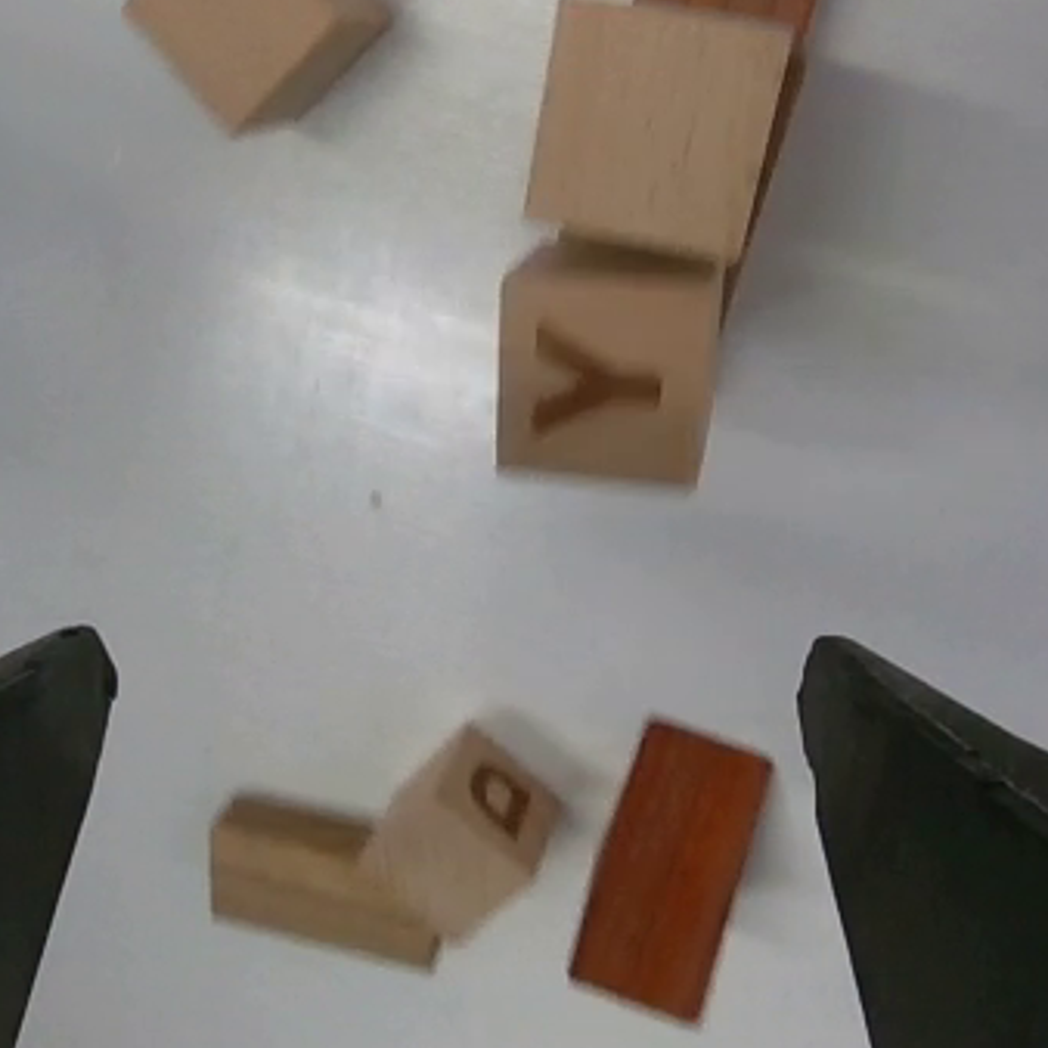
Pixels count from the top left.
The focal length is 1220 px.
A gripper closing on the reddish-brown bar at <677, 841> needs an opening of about 30 millimetres.
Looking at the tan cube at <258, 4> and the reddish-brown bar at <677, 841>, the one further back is the reddish-brown bar.
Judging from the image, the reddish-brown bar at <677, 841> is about 57 millimetres long.
